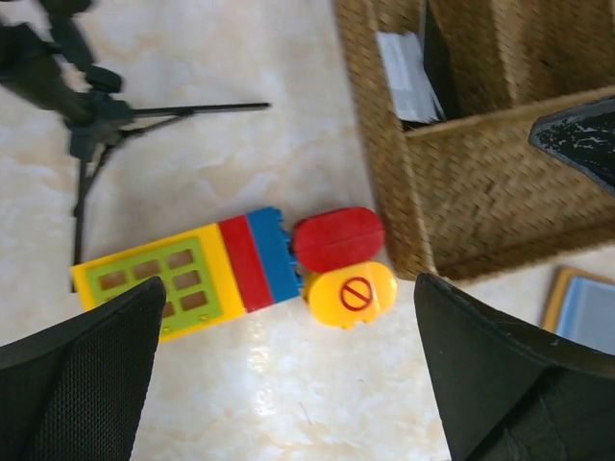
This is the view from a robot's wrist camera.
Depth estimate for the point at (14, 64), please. 5.2 inches
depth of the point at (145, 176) 11.4 inches
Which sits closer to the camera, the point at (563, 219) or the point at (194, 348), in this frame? The point at (194, 348)
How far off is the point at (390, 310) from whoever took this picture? 12.8 inches
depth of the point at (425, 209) 12.8 inches
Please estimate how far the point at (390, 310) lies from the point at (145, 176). 8.2 inches
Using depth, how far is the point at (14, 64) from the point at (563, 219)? 14.8 inches
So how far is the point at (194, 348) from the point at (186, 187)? 4.6 inches
